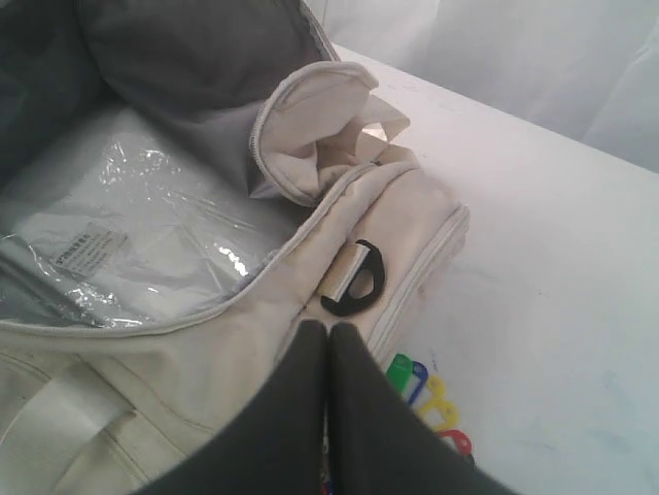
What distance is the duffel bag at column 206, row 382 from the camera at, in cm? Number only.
25.5

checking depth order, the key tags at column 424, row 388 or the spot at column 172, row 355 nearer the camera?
spot at column 172, row 355

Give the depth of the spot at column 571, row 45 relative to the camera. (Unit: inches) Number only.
24.8

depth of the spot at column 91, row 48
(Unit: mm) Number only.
399

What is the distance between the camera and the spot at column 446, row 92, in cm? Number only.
65.4

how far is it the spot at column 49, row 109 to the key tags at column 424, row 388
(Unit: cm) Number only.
37.1

